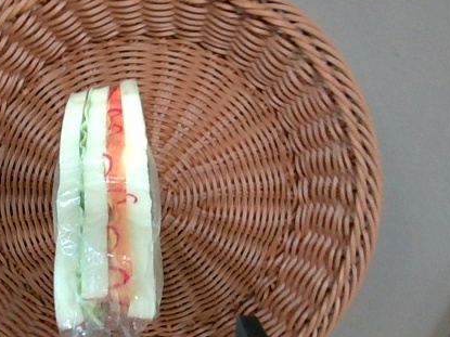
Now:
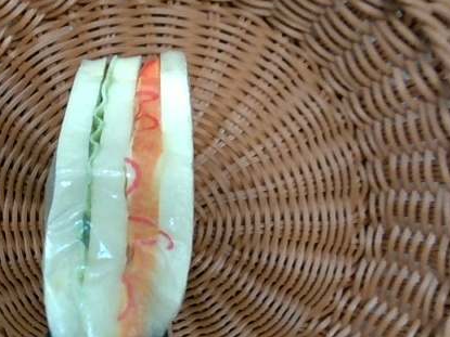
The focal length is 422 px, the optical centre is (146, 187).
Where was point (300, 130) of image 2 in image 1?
[235, 117]
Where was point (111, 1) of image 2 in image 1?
[90, 46]
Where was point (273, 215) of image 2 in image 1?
[226, 180]
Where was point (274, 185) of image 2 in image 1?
[223, 159]
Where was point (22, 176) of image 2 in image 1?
[42, 177]
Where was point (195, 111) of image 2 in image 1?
[158, 113]
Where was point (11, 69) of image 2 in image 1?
[25, 102]
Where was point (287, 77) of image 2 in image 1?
[220, 81]
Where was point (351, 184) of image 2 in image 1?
[280, 151]
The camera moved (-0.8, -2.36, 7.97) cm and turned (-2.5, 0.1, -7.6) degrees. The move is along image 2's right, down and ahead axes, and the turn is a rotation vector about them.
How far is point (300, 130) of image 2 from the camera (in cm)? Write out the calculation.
In image 1: (235, 117)
Lens distortion: small
Without the rotation = (235, 117) rotated by (2.5, -0.1, 7.6) degrees = (245, 110)
Parallax in x = 245 - 300 = -55 px
Pixels from centre = 245 - 146 = 99 px
Depth = (focal length × move right - pixels from centre × move ahead) / parallax = (422 × (-0.8) - 99 × 7.97) / (-55) = (-337.6 - 789.03) / (-55) = -1126.63 / (-55) = 20.5 cm
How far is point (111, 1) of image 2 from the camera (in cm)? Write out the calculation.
In image 1: (90, 46)
Lens distortion: small
Without the rotation = (90, 46) rotated by (2.5, -0.1, 7.6) degrees = (109, 19)
Parallax in y = 19 - 1 = 18 px
Pixels from centre = 19 - 187 = -168 px
Depth = (focal length × move down - pixels from centre × move ahead) / parallax = (422 × (-2.36) - (-168) × 7.97) / 18 = (-995.92 - (-1338.96)) / 18 = 343.04 / 18 = 19.1 cm
